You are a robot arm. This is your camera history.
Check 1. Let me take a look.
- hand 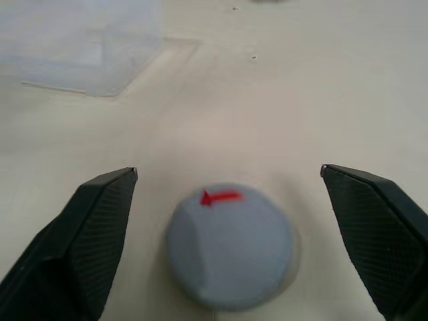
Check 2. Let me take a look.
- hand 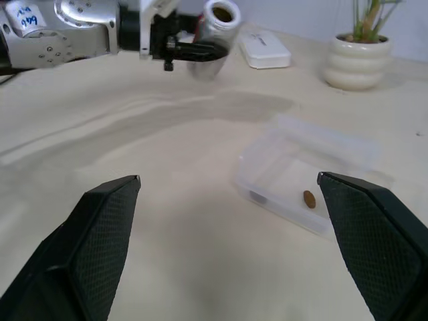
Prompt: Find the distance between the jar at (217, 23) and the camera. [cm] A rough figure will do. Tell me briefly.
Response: Approximately 29 centimeters.

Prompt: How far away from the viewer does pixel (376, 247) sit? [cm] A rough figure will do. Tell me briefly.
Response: Close to 7 centimeters.

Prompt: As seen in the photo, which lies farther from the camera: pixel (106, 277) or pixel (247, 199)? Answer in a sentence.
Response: Pixel (247, 199) is more distant.

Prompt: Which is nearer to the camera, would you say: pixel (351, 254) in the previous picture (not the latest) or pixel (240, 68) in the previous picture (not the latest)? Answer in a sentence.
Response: It looks like pixel (351, 254) in the previous picture (not the latest) is nearer.

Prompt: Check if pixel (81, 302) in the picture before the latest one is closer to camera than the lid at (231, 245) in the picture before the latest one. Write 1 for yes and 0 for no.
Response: 1

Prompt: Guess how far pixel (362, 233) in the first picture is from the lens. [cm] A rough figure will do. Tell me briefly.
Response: Around 8 centimeters.

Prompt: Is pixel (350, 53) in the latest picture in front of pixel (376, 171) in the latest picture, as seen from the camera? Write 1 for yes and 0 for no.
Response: 0

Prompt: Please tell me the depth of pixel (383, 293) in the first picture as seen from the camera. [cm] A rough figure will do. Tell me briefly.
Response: About 7 centimeters.

